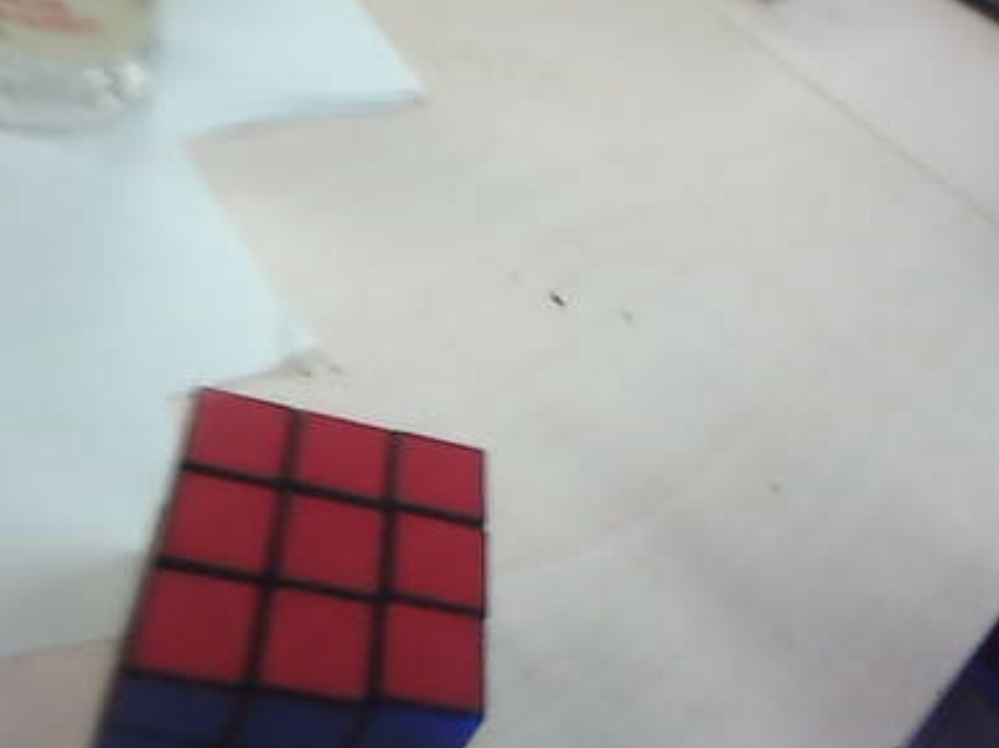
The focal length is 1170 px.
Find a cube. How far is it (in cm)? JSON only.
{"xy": [296, 684], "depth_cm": 18.0}
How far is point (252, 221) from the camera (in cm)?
33.7
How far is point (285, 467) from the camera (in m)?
0.208
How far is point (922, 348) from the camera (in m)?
0.408
